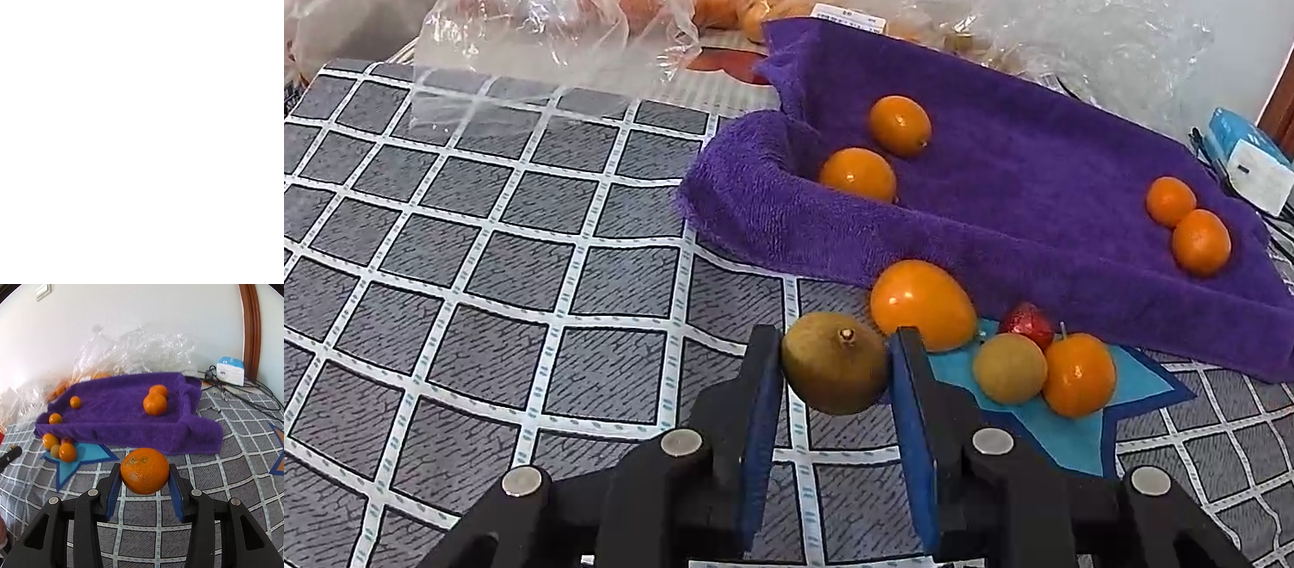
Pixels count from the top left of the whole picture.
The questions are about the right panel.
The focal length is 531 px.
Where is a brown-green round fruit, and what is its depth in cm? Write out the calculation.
Position in the image: (836, 364)
Endpoints: (835, 311), (835, 415)
Span in the image = 415 − 311 = 104 px
Actual span ≈ 2.3 cm
Distance from the camera = focal length × actual span ÷ span in the image = 531 × 2.3 ÷ 104 = 11.7 cm
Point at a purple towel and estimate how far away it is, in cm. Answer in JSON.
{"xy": [1024, 203], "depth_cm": 28.9}
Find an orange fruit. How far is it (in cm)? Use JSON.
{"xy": [922, 305], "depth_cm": 18.1}
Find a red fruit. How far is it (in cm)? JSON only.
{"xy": [1026, 325], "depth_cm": 19.2}
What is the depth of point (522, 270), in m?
0.170
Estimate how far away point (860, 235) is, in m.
0.197
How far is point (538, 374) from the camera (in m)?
0.141
